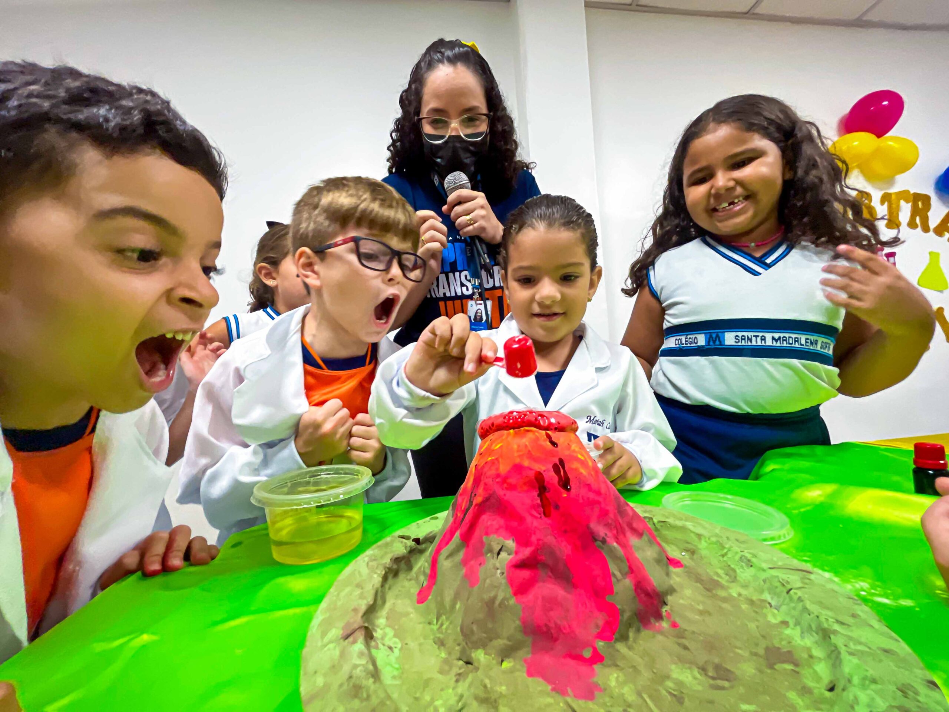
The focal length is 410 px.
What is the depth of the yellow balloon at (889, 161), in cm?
160.9
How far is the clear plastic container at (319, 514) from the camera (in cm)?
58.9
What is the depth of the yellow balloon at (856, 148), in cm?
160.9
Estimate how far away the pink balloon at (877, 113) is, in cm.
160.4
